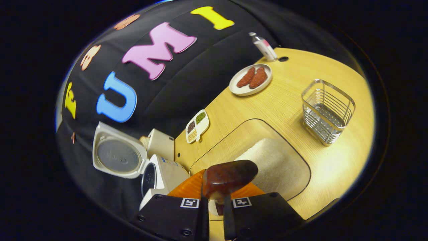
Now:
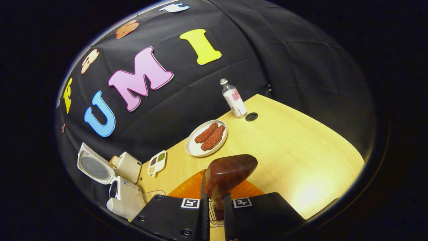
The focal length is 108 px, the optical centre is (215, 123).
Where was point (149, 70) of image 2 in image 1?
[169, 38]
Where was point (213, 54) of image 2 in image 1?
[226, 22]
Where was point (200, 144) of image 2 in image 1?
[246, 86]
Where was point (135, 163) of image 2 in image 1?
[167, 139]
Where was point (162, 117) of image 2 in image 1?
[192, 78]
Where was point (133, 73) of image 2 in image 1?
[151, 44]
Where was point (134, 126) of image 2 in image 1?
[160, 95]
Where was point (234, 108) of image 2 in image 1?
[267, 52]
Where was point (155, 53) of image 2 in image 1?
[172, 25]
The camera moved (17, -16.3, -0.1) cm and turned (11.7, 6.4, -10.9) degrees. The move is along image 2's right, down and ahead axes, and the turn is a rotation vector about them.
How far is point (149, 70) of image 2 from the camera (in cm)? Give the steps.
Same point in image 1: (169, 38)
Lens distortion: too large to triangulate
Depth: about 46.6 cm
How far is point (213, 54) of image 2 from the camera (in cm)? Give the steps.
Same point in image 1: (226, 22)
Lens distortion: too large to triangulate
Depth: about 53.8 cm
